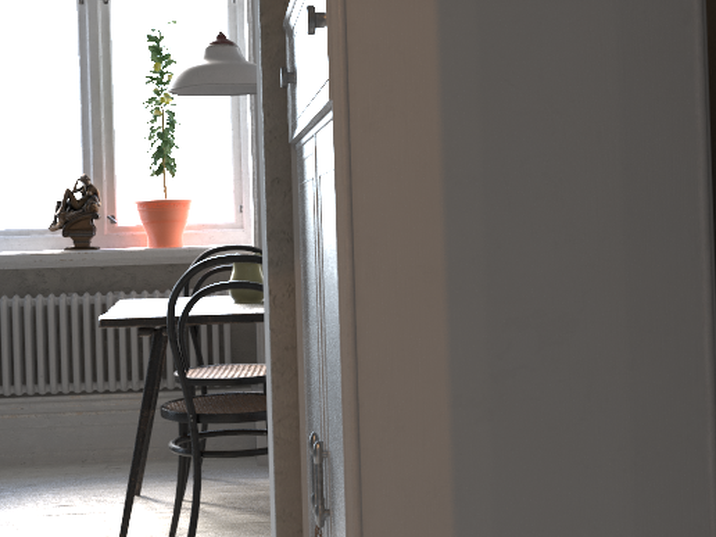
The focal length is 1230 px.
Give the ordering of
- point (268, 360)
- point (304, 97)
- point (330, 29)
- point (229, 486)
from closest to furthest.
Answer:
1. point (330, 29)
2. point (304, 97)
3. point (268, 360)
4. point (229, 486)

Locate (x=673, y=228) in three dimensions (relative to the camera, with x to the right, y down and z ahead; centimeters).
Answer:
(28, -4, 112)

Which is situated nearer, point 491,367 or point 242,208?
point 491,367

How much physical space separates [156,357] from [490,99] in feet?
9.52

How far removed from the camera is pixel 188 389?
11.8 feet

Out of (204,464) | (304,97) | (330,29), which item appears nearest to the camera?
(330,29)

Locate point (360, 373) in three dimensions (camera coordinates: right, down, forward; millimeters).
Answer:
(1, 93, 1098)

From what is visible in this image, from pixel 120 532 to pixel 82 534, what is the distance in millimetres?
285

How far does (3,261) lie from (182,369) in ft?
6.14

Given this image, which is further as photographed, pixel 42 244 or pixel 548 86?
pixel 42 244

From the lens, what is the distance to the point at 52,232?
5.38 meters

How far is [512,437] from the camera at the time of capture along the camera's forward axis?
112 cm

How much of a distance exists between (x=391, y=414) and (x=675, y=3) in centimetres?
45

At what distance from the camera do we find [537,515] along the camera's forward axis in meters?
1.12

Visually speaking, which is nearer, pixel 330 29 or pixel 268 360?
pixel 330 29

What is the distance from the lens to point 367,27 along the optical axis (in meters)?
1.09

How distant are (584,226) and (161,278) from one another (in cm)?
429

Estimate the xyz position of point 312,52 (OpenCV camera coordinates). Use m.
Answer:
(-0.05, -0.23, 1.30)

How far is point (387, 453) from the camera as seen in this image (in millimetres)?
1103

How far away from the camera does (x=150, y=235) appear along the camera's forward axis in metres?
5.25

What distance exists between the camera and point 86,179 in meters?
5.25

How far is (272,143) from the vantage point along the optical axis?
1.72m

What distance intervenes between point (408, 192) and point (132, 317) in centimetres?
275
